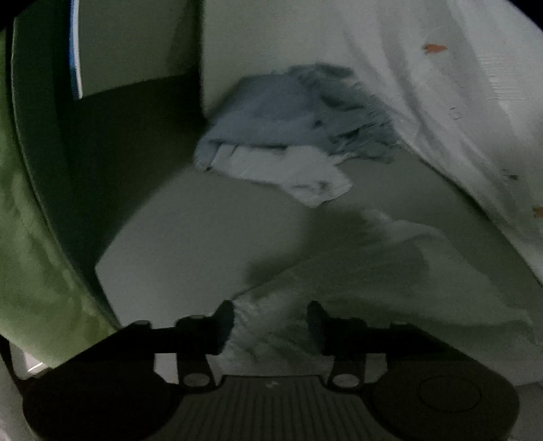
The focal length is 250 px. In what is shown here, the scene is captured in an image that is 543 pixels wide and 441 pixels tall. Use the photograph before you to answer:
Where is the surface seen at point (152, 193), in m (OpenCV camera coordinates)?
(-0.167, -0.068, 0.318)

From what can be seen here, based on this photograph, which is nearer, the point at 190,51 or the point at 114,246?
the point at 114,246

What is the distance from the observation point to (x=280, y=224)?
12.89 inches

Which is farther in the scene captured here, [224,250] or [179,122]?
[179,122]

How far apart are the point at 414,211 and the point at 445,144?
0.27 meters

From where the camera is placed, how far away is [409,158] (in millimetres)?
566

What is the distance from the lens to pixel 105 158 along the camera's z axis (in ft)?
1.08

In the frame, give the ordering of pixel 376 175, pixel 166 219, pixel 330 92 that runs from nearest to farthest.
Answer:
1. pixel 166 219
2. pixel 330 92
3. pixel 376 175

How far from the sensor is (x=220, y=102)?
426 millimetres

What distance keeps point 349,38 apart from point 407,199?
0.50m

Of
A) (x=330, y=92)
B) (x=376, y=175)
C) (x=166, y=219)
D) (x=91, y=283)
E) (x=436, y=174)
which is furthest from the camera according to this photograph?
(x=436, y=174)

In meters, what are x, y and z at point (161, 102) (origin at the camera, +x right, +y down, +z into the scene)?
(-0.219, -0.274, 0.404)

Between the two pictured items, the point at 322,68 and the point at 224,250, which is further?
the point at 322,68

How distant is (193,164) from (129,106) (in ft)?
0.64

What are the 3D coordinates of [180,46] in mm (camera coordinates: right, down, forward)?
(-189, -398, 374)

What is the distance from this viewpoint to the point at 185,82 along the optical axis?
43.7cm

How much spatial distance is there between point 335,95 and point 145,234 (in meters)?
0.38

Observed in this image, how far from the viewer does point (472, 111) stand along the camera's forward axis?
1.307 feet

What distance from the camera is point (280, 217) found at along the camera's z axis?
334 millimetres

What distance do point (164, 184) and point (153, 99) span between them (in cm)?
21.9

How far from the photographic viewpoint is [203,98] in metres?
0.40

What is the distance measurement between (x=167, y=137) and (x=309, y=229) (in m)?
0.30

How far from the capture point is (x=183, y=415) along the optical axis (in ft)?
0.15
